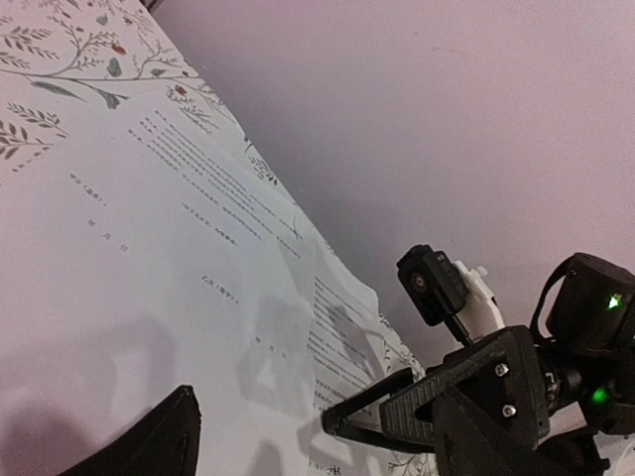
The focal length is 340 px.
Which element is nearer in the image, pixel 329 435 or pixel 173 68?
pixel 329 435

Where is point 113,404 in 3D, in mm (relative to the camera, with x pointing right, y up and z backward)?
(-81, -69, -108)

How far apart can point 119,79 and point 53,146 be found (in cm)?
10.6

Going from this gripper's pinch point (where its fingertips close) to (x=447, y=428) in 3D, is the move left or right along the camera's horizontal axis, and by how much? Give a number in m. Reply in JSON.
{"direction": "right", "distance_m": 0.038}

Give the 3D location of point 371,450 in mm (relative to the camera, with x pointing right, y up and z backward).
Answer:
(43, -163, -215)

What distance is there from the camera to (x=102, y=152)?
6.85 inches

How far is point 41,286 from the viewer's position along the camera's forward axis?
4.25 inches

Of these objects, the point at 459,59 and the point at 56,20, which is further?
the point at 459,59

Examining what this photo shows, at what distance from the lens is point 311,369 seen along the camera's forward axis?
0.221 m

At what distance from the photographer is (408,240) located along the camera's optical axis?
39.9 centimetres

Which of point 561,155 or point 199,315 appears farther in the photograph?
point 561,155

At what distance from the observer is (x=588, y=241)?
1.108ft

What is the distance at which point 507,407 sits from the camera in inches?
5.04

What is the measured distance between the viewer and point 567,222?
0.340 meters

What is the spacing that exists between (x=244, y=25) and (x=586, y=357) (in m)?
0.490

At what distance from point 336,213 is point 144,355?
0.304 metres

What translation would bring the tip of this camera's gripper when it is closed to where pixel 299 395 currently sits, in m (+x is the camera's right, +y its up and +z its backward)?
(-0.010, -0.050, -0.104)

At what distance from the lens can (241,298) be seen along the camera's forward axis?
0.683ft

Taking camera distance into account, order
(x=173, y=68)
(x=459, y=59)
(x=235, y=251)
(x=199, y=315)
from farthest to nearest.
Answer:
(x=459, y=59), (x=173, y=68), (x=235, y=251), (x=199, y=315)

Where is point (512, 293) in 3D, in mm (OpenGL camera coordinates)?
(257, -77, -384)

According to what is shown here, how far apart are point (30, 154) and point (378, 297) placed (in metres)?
0.390

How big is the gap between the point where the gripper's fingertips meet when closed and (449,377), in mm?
78

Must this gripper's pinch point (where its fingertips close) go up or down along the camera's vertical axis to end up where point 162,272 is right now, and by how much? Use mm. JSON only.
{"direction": "up", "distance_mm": 32}

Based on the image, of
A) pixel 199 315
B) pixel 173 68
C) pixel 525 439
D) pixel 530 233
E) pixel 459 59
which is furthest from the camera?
pixel 530 233

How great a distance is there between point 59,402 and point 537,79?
471mm

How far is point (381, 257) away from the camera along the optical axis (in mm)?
409

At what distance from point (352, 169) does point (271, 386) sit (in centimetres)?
27.4
